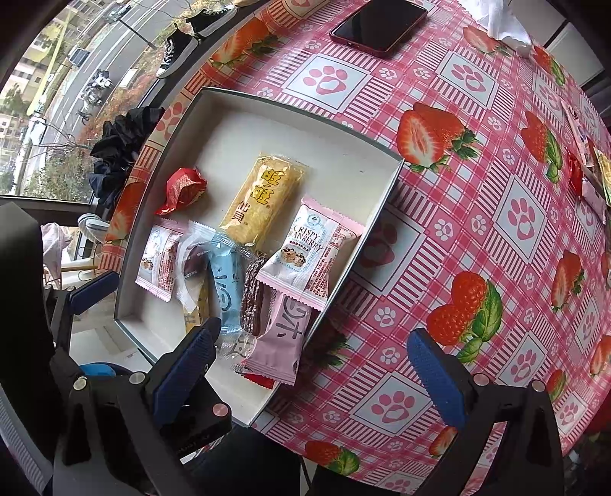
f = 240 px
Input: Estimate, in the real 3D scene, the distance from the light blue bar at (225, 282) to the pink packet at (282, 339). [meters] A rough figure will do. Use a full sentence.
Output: Measured point to point, the light blue bar at (225, 282) and the pink packet at (282, 339) are 0.07 m apart.
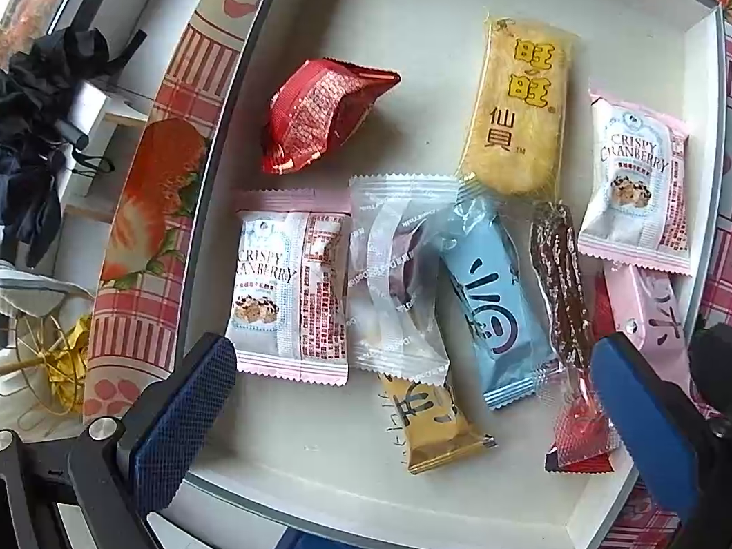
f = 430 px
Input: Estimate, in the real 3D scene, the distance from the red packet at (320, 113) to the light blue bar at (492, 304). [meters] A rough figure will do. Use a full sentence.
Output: Measured point to point, the red packet at (320, 113) and the light blue bar at (492, 304) are 0.10 m apart.
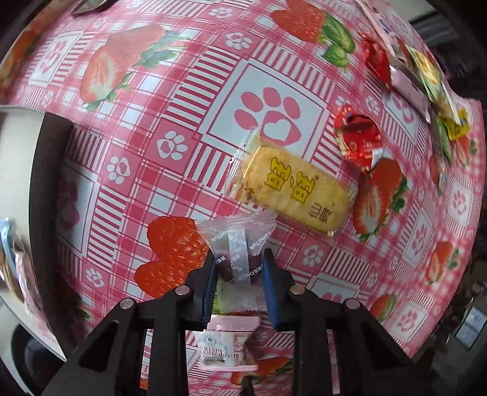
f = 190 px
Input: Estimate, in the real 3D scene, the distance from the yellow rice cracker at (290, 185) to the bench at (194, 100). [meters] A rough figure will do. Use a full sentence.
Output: Measured point to point, the yellow rice cracker at (290, 185) and the bench at (194, 100) are 0.08 m apart.
